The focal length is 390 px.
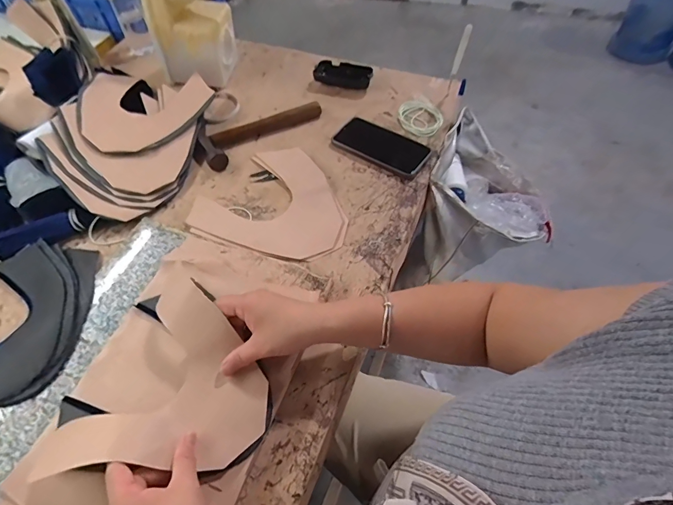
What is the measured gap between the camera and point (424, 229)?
0.70m

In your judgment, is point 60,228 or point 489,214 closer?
point 60,228

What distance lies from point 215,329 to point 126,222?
0.27 meters

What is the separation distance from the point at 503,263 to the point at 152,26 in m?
1.24

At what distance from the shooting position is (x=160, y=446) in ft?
1.15

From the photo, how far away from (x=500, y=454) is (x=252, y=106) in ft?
2.19

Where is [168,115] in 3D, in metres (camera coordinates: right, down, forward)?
(-0.286, -0.233, 0.645)

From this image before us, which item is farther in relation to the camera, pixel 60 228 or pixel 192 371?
pixel 60 228

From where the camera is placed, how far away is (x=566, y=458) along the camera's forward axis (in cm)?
22.6

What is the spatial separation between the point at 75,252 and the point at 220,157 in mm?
256

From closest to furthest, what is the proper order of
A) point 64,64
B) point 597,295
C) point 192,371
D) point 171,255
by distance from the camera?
point 597,295, point 192,371, point 171,255, point 64,64

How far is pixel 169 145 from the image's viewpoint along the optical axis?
0.62 metres

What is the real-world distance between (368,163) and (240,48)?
45.8 cm

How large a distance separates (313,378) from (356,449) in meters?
0.17

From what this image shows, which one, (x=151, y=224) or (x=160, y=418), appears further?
(x=151, y=224)

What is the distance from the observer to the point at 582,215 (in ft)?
4.65

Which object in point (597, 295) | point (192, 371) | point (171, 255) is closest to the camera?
point (597, 295)

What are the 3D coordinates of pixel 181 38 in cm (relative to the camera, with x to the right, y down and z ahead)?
(-27.8, -38.2, 68.0)

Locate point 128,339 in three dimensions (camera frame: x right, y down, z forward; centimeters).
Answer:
(-24.8, 10.3, 44.8)

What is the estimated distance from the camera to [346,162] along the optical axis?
641 mm

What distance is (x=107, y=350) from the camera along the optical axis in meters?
0.44

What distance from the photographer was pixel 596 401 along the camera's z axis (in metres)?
0.24

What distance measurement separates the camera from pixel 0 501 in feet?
1.15
